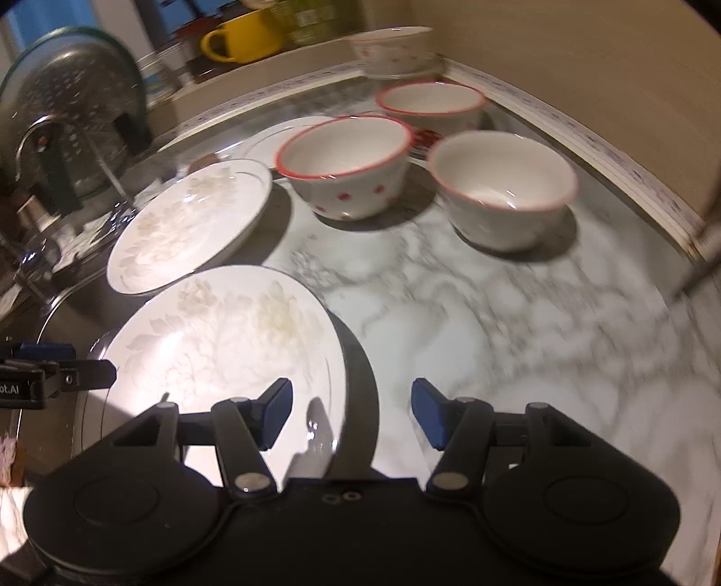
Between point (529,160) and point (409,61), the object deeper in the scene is point (409,61).
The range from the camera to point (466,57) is 33.6 centimetres.
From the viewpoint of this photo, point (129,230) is 33.2 centimetres away.
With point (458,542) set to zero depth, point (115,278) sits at 24.0 centimetres.
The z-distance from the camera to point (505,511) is 4.5 centimetres.
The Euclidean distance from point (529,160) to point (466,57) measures 22.6 centimetres.
